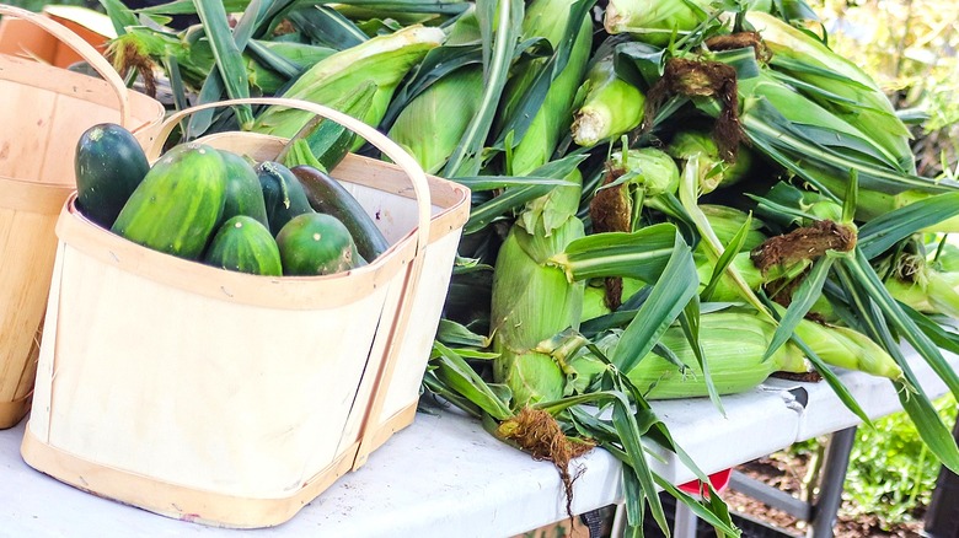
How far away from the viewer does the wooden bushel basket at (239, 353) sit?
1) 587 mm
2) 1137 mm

2)

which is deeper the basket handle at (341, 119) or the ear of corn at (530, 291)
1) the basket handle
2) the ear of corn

2)

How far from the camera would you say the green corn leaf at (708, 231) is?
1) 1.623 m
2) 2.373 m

1)

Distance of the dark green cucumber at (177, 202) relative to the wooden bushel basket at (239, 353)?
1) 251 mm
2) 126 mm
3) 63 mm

2)

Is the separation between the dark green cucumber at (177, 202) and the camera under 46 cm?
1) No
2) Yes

1)

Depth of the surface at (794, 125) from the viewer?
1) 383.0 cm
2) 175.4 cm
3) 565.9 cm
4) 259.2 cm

2)

